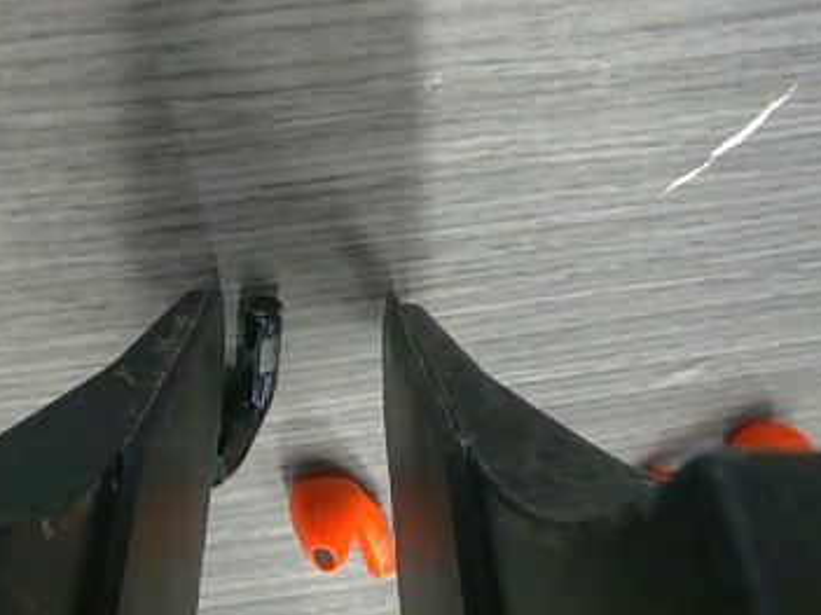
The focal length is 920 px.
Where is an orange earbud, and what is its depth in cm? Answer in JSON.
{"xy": [335, 517], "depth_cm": 16.3}
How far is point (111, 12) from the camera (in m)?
0.124
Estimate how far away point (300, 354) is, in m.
0.157
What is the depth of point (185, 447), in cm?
10.5
